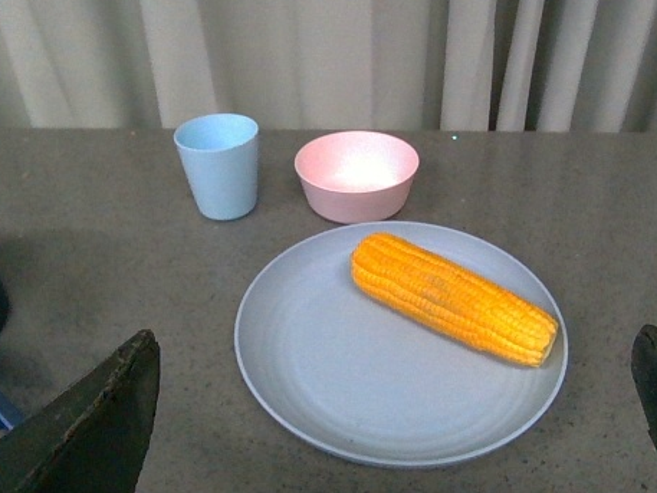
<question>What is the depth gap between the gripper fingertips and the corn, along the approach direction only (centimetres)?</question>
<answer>about 24.6 cm</answer>
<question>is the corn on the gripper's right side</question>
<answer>yes</answer>
